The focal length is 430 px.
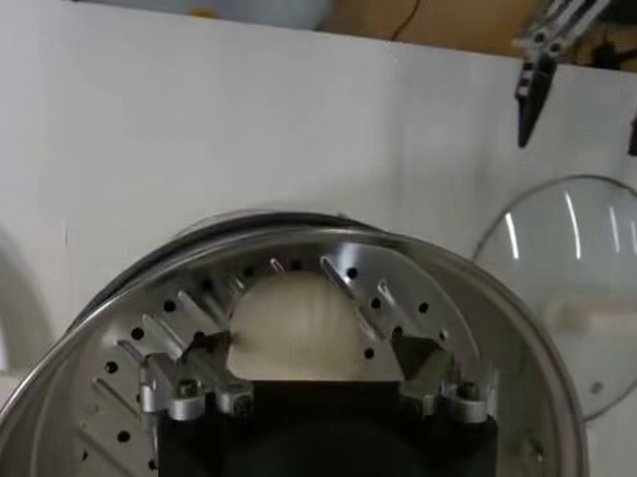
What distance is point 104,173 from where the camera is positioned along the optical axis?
342 mm

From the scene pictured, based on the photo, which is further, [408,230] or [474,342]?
[408,230]

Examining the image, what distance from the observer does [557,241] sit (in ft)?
1.56

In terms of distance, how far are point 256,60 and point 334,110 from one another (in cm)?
8.2

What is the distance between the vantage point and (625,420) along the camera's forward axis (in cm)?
54.4

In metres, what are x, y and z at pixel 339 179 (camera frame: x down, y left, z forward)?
(-0.055, -0.019, 0.399)

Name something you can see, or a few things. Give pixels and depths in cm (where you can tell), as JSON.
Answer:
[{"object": "perforated tray", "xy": [418, 292], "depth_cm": 26.5}, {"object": "baozi", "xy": [295, 318]}]

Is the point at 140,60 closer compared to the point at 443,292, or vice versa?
the point at 443,292

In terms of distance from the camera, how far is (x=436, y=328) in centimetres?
28.5

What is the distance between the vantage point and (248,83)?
1.202ft

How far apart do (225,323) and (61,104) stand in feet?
0.76

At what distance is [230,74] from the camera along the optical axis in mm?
361

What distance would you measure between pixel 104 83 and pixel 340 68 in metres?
0.20

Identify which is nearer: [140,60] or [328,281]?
[328,281]

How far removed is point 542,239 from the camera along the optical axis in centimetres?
47.0

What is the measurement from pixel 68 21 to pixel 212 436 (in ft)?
1.13

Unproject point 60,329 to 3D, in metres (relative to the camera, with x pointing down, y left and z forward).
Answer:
(0.078, 0.219, 0.345)

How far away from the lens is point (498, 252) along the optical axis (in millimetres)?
457
